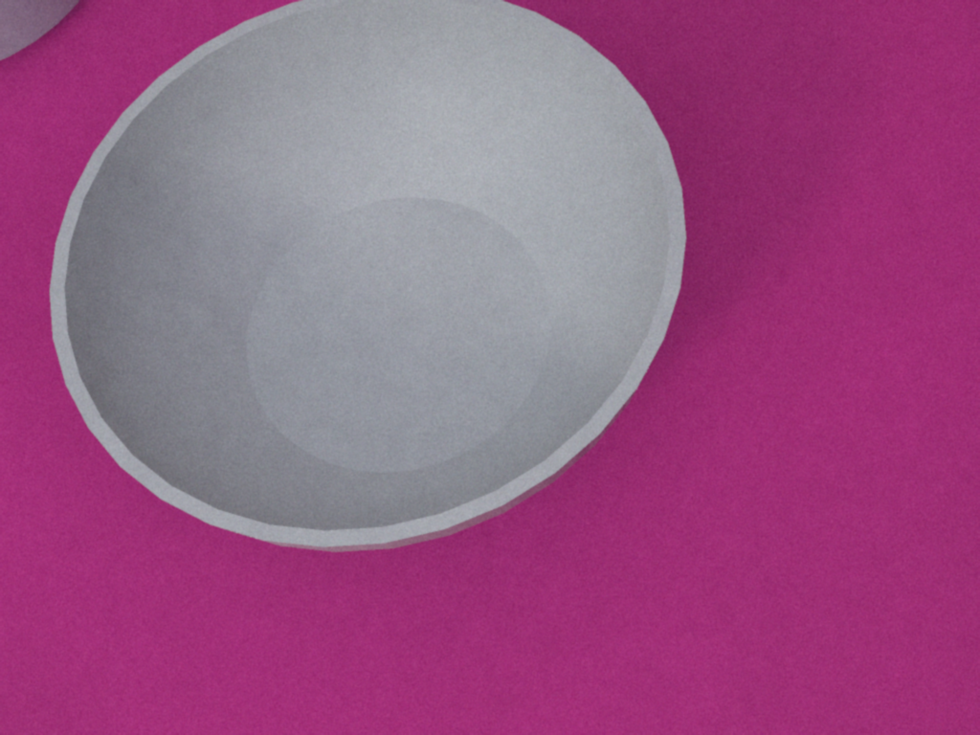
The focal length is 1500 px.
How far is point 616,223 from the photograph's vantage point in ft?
1.008

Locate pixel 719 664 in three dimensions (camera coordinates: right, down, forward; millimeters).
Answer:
(44, 57, 285)

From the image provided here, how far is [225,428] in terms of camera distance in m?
0.309

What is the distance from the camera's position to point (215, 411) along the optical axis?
31.1 centimetres

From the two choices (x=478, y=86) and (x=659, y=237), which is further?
(x=478, y=86)

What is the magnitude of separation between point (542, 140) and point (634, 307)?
0.048m

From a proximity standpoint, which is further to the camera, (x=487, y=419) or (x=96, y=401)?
(x=487, y=419)

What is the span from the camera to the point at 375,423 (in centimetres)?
31.3

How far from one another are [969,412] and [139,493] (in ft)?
0.565

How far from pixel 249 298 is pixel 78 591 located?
0.072 metres

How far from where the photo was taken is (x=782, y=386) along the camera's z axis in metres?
0.309

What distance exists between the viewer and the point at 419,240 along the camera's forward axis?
0.331m

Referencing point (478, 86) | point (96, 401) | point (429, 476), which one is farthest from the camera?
point (478, 86)

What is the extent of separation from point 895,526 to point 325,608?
0.114 meters

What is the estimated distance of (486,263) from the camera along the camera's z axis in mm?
326

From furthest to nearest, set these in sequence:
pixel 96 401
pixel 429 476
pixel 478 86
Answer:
pixel 478 86, pixel 429 476, pixel 96 401

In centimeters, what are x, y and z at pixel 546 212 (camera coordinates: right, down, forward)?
(1.2, -3.3, 32.3)

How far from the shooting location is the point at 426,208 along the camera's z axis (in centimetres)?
33.4

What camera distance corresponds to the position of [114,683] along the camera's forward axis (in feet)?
0.983

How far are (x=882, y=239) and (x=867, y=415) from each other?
4.2cm

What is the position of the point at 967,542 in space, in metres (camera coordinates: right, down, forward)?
(0.092, 0.034, 0.289)
